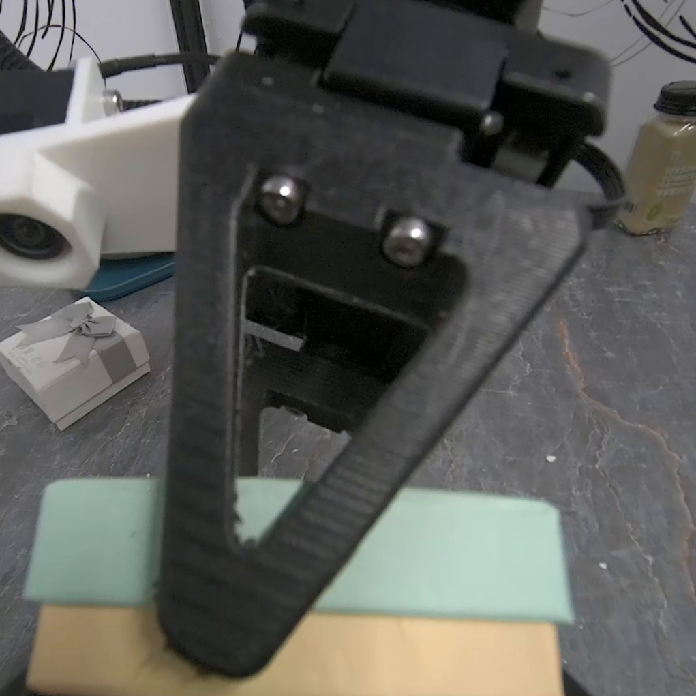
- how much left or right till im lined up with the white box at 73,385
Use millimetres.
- Maybe 144 mm left.
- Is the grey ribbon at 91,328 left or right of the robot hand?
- It's left for the grey ribbon at 91,328.
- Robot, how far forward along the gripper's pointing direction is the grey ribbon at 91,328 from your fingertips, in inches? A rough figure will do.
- Approx. 9 in.
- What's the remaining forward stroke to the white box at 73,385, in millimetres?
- That'd be 200 mm.
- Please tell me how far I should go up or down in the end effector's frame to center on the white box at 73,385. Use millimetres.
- The gripper should go 59 mm down.
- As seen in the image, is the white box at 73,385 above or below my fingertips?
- In the image, the white box at 73,385 is above the fingertips.
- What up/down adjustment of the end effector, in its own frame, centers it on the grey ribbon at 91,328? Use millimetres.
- It's 37 mm down.
